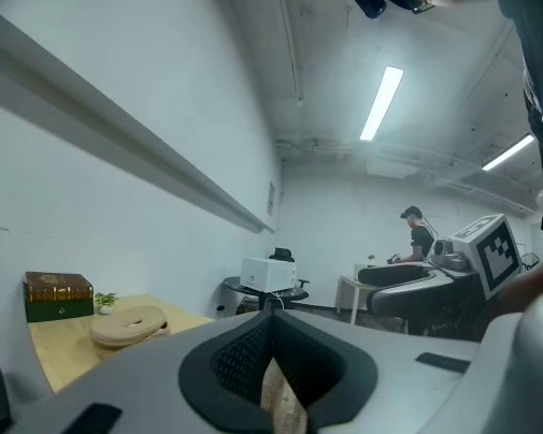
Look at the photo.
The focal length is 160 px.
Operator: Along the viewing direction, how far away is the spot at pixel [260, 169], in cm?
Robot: Close to 215.1 centimeters.
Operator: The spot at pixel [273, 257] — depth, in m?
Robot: Maybe 2.821 meters.
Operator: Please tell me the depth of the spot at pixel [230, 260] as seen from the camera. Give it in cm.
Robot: Looks like 175.4 centimeters.
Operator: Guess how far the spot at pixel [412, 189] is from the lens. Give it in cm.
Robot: Depth: 317.0 centimeters.
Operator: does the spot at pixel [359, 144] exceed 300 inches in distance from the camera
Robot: no
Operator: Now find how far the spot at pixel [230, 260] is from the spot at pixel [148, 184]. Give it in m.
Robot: roughly 1.239 meters
